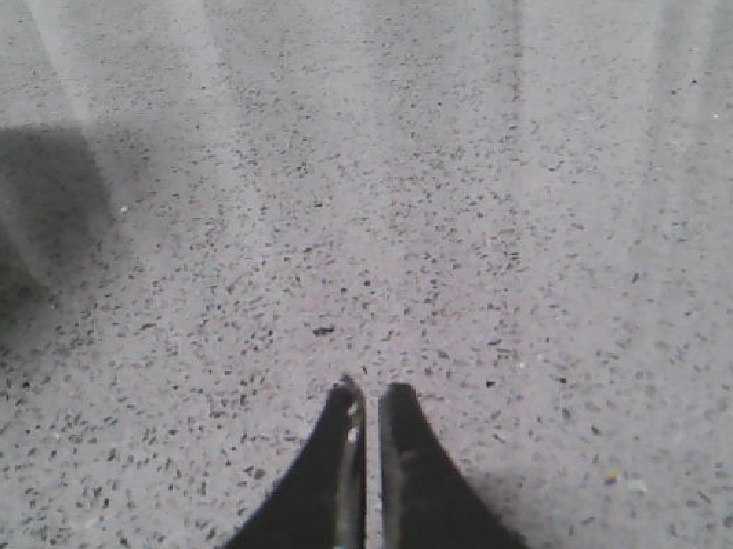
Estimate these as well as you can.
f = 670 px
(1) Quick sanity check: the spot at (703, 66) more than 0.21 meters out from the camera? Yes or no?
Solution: yes
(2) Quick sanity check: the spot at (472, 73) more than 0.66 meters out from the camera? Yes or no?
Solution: no
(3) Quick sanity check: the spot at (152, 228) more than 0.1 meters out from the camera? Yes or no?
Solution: yes
